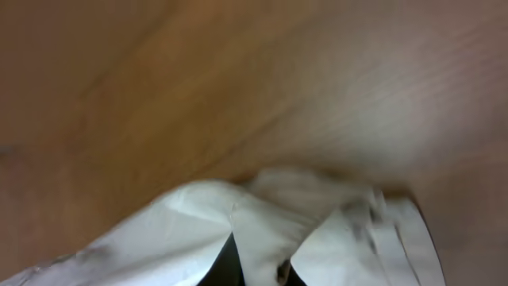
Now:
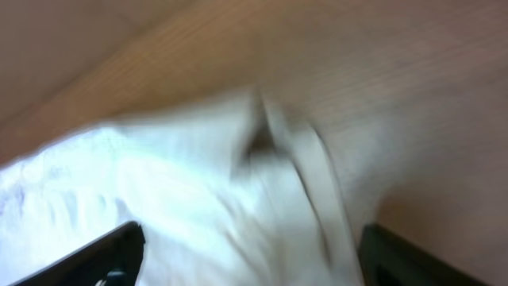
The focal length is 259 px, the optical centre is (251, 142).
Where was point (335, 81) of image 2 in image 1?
out of view
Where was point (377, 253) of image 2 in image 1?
on the gripper
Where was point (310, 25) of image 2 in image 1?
out of view
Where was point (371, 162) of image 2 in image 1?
[361, 27]
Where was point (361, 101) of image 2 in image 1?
out of view
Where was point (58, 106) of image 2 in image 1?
[151, 43]
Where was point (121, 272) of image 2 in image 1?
on the gripper
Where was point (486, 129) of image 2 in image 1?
out of view
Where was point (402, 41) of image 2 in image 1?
out of view
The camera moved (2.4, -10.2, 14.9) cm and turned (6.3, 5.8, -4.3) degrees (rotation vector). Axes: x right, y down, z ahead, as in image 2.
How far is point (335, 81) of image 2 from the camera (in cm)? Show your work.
Same point in image 1: out of view, so can't triangulate
Depth by eye ~ 18.3 cm
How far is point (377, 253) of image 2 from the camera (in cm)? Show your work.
Same point in image 1: it moves with the camera, so can't triangulate
Depth by eye ~ 8.2 cm
